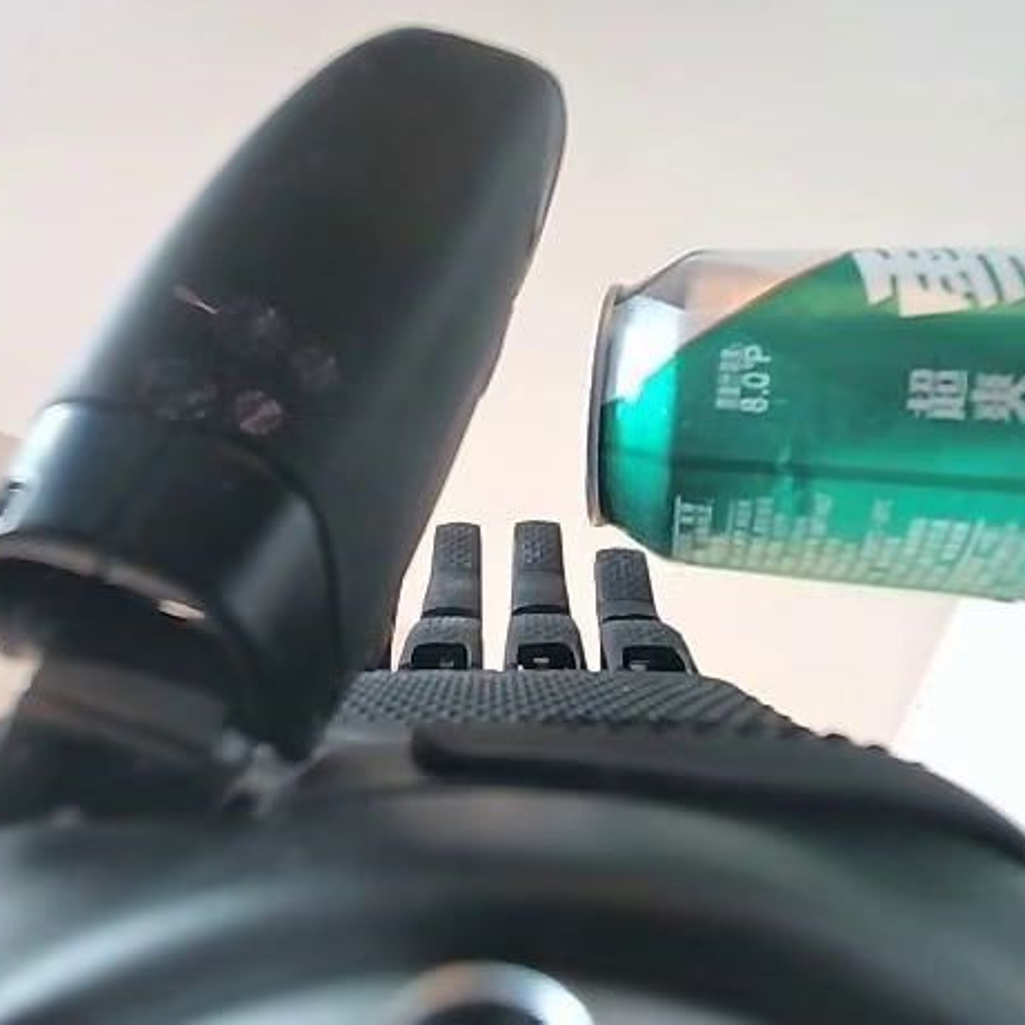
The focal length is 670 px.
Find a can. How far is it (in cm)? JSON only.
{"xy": [952, 459], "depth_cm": 10.2}
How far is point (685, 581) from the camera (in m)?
0.404
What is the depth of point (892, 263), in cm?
11.2
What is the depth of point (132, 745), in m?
0.051
